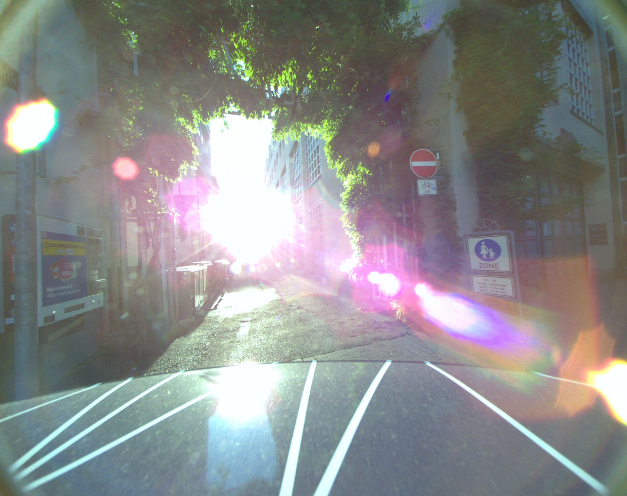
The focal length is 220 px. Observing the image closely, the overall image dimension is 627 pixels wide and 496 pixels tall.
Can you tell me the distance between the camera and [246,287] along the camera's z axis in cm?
1215

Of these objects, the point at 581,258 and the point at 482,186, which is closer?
the point at 482,186

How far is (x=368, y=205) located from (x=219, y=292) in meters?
8.50

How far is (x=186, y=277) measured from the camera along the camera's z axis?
529cm

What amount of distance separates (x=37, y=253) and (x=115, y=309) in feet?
5.92

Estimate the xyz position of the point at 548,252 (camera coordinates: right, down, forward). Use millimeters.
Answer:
(8458, 91, 7957)

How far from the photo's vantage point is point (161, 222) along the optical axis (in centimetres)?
365

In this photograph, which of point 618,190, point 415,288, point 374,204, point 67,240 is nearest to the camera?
point 67,240

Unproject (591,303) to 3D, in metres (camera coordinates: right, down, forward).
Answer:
(7.59, 1.45, 6.03)

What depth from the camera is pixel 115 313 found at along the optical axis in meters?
3.51

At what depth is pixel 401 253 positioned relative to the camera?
5.54 metres

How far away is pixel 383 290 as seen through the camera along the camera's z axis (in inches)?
207

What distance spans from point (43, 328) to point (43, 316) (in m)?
0.12

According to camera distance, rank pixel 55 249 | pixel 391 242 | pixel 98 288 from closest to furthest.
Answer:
1. pixel 55 249
2. pixel 98 288
3. pixel 391 242

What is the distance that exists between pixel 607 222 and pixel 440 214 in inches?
428

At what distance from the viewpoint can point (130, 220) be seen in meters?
4.06

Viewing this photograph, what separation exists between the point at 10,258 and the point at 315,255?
1279 cm

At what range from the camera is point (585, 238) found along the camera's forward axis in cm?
960

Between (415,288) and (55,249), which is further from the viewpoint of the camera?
(415,288)

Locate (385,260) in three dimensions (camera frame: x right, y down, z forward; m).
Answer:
(1.59, 0.23, 4.92)

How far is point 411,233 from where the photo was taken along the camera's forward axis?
5.42 meters

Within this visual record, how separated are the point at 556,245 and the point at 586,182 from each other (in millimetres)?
4128
